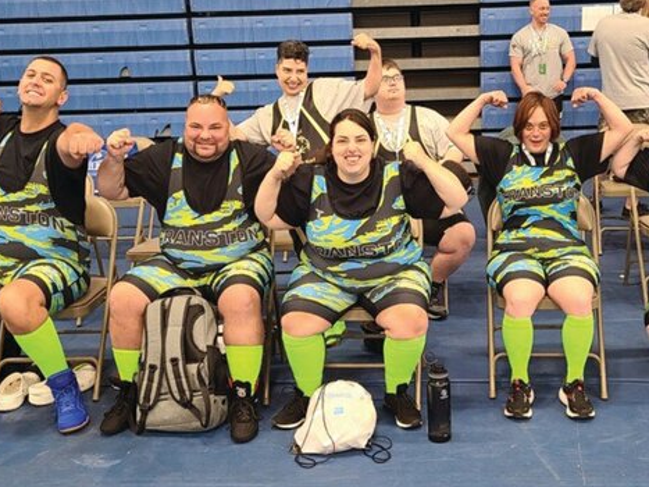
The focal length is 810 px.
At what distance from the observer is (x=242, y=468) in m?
2.91

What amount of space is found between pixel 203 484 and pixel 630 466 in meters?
1.46

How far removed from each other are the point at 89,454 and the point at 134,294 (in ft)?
2.01

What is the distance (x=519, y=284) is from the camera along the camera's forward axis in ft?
10.3

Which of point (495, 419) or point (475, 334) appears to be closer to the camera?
point (495, 419)

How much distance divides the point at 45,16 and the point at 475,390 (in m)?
6.97

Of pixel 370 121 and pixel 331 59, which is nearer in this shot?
pixel 370 121

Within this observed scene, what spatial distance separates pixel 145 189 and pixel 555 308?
5.76 feet

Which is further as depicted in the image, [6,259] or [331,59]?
[331,59]

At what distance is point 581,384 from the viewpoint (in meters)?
3.16

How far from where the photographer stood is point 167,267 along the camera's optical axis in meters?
3.40

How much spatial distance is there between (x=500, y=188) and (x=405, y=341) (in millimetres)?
891

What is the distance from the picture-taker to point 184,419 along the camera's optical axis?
3.16 m

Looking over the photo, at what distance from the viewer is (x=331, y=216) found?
3.24 m

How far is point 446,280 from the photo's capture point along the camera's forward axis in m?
4.57

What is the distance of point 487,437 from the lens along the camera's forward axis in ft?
9.85

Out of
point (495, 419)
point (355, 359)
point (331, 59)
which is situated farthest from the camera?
point (331, 59)

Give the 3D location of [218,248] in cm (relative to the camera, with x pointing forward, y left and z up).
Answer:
(340, 43, -2)

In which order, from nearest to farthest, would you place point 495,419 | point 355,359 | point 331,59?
1. point 495,419
2. point 355,359
3. point 331,59

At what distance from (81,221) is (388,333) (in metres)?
1.45

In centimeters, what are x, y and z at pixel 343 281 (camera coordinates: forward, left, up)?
(322, -8, -15)

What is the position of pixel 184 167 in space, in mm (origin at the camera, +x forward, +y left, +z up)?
(3422, 576, 314)

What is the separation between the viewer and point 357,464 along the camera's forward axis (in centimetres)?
287
